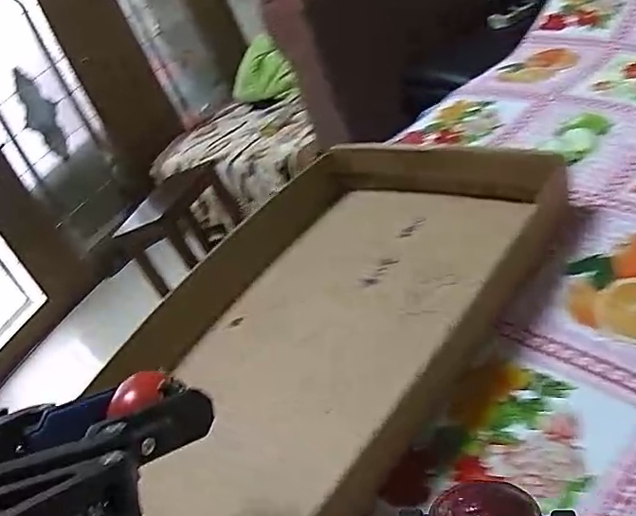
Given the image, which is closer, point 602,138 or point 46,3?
point 602,138

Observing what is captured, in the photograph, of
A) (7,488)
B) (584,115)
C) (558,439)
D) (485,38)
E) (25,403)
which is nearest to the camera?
(7,488)

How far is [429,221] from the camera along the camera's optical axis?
38.9 centimetres

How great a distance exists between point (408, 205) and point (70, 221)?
118.20 inches

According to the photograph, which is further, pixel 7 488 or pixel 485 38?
pixel 485 38

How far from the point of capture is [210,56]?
3.385 metres

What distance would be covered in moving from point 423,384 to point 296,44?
4.479ft

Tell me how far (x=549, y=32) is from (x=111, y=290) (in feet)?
9.120

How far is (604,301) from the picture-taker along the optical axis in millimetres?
269

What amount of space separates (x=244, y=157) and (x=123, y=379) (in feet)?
5.895

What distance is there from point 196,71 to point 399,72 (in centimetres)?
214.0

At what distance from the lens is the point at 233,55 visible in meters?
3.463

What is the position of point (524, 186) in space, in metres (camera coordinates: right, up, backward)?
(0.130, 0.049, -0.360)

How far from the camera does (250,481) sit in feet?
0.888

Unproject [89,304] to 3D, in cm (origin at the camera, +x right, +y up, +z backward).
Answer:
(-125.2, -19.1, -300.6)

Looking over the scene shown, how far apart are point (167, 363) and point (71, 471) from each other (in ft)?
0.801

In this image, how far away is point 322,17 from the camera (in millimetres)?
1378

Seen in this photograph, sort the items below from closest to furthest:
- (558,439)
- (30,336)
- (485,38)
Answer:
(558,439) → (485,38) → (30,336)

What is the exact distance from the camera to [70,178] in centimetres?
300.1

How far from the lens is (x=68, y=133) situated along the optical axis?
2.945 metres

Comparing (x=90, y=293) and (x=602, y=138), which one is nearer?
(x=602, y=138)

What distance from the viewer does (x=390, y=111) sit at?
157.1 cm

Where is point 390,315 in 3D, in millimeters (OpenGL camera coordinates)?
(40, -32, -325)
